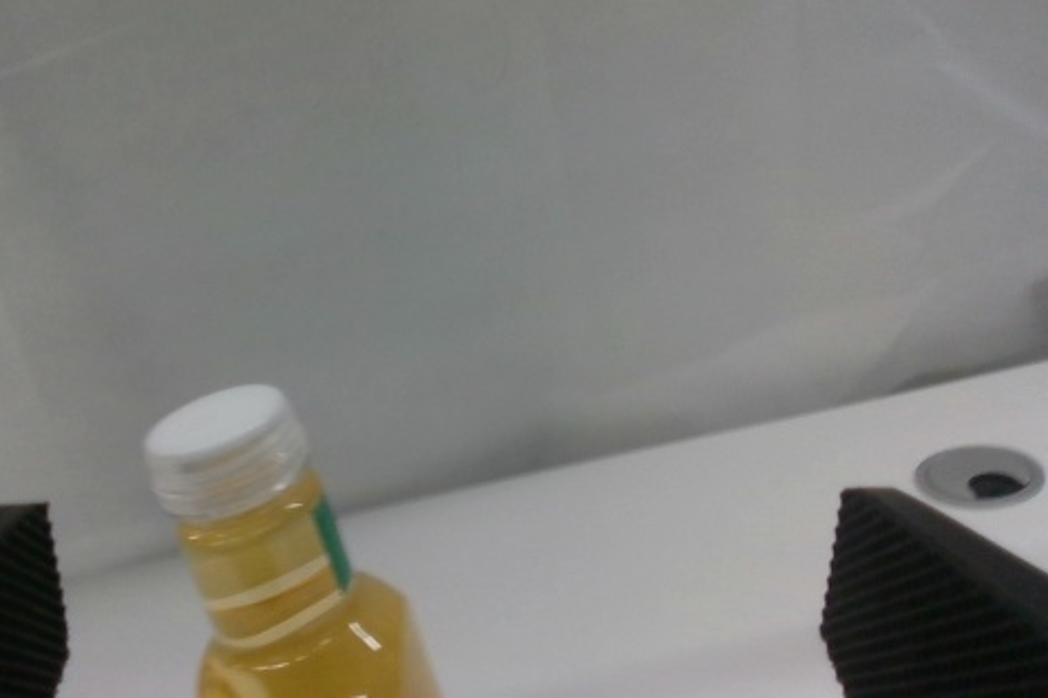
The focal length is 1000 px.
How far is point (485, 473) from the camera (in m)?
0.618
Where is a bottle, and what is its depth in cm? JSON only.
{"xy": [315, 639], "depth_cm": 25.1}
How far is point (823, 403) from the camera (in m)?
0.608
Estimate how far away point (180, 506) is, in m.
0.243
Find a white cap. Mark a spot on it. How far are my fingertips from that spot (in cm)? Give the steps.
Where the fingertips would meet: at (462, 573), depth ≈ 11.9 cm
White cap: at (226, 447), depth ≈ 23.8 cm
Ahead = object depth − fingertip depth = 23.8 − 11.9 = 11.9 cm
Right of the fingertips ≈ -4.9 cm
Down from the fingertips ≈ 0.2 cm
Distance = √(ahead² + right² + down²) = √(11.9² + (-4.9)² + 0.2²) = 12.9 cm
